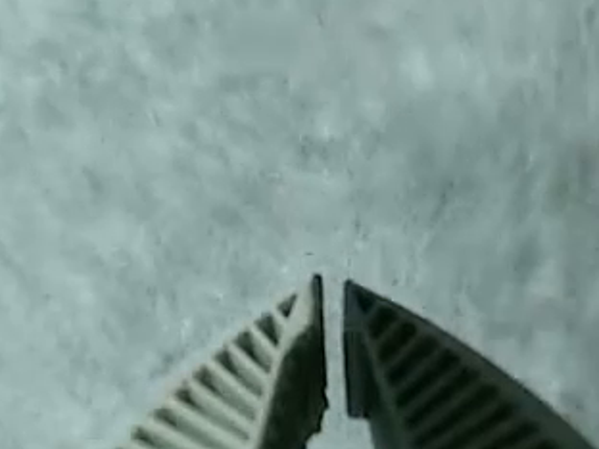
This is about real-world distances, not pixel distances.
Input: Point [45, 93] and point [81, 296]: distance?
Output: Around 1.7 in
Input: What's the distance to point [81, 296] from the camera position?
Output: Around 7.3 in
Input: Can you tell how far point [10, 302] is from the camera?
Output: Around 7.3 in
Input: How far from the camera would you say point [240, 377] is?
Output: Around 4.2 in
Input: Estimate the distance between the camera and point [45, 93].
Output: Around 7.3 in
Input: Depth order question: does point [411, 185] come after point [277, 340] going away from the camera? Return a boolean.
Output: True
